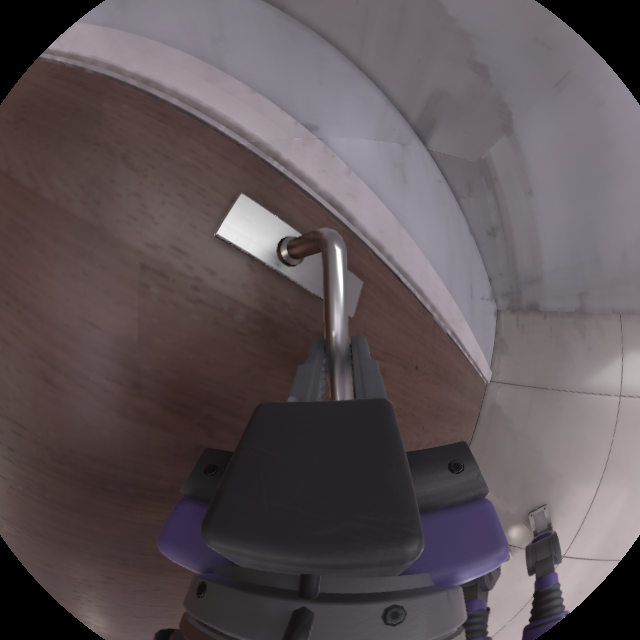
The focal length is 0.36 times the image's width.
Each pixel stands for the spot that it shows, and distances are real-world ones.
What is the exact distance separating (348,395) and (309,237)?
108 mm

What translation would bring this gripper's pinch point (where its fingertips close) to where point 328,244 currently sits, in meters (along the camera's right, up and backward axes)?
(-0.009, 0.065, 0.033)

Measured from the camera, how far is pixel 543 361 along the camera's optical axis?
629 mm

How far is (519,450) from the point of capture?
1.860 feet

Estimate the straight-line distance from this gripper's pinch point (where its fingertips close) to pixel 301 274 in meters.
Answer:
0.068

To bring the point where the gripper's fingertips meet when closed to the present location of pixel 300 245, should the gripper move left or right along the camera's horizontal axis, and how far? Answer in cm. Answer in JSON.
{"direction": "left", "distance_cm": 2.8}

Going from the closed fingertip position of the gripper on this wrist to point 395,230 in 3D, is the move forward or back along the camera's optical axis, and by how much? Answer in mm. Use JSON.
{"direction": "forward", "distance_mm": 91}

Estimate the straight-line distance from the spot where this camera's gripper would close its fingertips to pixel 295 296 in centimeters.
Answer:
5.8

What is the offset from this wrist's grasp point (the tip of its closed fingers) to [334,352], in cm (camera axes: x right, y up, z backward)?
(-0.5, 0.0, 2.7)

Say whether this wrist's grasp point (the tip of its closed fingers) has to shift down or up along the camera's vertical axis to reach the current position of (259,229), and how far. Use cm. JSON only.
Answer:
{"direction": "up", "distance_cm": 8.9}

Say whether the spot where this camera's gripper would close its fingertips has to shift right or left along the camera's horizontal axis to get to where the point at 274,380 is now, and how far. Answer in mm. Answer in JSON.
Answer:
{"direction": "left", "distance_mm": 51}

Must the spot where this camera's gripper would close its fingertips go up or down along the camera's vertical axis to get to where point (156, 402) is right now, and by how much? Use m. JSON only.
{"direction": "down", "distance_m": 0.036}

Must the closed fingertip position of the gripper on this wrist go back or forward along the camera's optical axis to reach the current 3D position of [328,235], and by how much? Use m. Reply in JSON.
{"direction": "back", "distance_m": 0.031}

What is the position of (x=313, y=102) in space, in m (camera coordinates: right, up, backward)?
(-0.008, 0.257, -0.189)

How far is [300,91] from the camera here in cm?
17.7

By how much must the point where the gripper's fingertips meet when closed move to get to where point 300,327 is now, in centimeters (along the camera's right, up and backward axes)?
(-3.0, 1.4, -3.0)

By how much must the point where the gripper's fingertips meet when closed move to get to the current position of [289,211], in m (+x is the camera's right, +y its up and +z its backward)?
(-0.040, 0.113, -0.017)

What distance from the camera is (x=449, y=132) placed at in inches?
12.23
